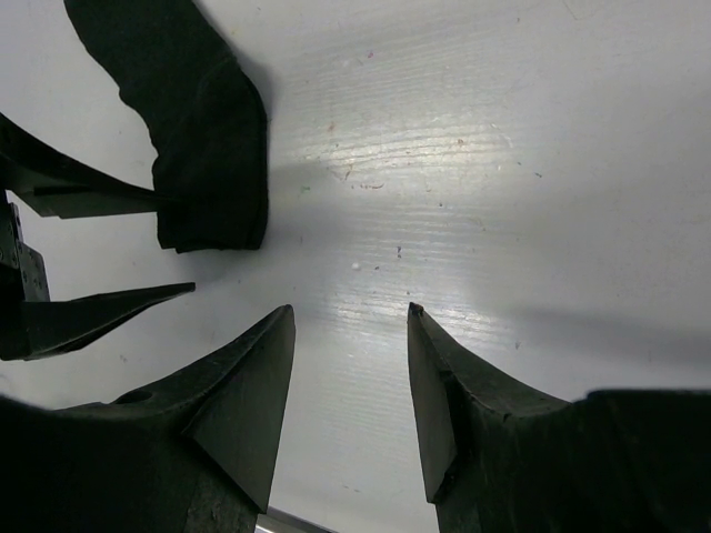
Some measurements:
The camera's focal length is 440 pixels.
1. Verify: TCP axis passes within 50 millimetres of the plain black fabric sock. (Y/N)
N
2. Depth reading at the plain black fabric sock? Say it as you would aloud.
two hundred eighty-six millimetres
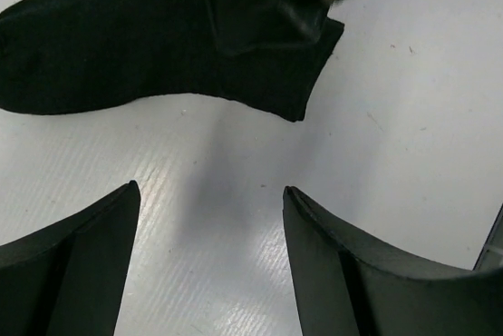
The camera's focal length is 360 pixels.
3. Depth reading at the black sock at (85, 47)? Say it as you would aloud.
two hundred fifty-one millimetres
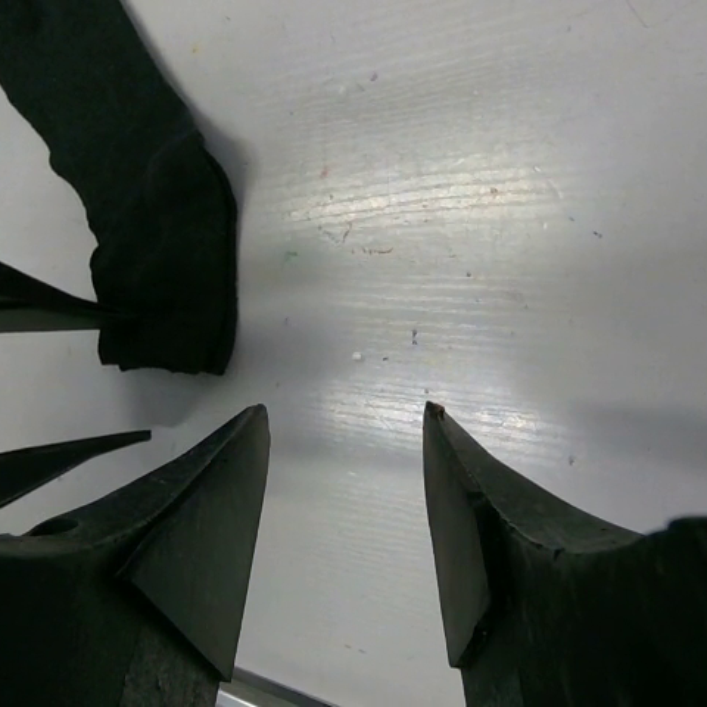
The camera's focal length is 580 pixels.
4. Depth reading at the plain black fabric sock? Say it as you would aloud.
three hundred one millimetres
